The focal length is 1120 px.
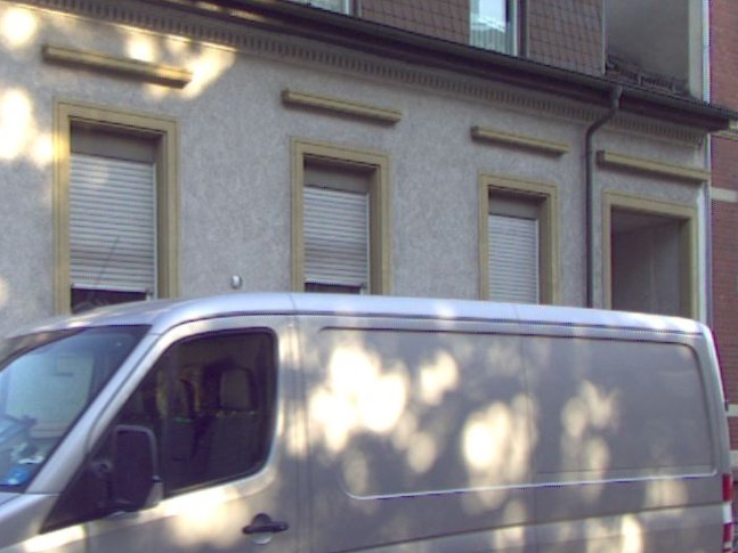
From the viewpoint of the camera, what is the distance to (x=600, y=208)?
52.2 feet

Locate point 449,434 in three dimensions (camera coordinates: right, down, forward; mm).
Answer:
(395, 767, 5775)

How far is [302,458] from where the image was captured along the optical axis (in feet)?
17.0

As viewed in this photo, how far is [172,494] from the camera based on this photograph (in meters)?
4.64

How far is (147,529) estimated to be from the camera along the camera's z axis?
4.50 meters

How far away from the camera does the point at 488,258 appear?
47.4 ft

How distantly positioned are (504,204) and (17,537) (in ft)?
36.8

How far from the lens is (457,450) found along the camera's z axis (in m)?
5.80

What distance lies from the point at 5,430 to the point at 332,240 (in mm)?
8024

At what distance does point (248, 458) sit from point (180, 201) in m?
6.66

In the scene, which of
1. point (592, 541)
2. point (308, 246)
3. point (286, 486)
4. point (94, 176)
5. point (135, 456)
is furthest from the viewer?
point (308, 246)

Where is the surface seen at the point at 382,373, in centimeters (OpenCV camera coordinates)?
(6, 46, 561)

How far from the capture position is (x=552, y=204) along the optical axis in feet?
49.7

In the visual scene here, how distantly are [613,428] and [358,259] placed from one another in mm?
6579

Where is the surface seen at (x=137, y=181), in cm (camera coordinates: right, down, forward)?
(-232, -93, 1129)

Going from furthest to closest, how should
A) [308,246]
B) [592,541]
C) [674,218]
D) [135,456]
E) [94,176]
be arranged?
1. [674,218]
2. [308,246]
3. [94,176]
4. [592,541]
5. [135,456]

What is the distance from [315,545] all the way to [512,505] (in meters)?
1.35

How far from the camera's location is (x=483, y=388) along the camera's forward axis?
19.9 feet

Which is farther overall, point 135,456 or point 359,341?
point 359,341

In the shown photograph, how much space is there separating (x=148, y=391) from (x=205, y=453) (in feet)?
1.33

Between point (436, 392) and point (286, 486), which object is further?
point (436, 392)

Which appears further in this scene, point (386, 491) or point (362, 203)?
point (362, 203)

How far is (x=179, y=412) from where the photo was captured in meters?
5.77
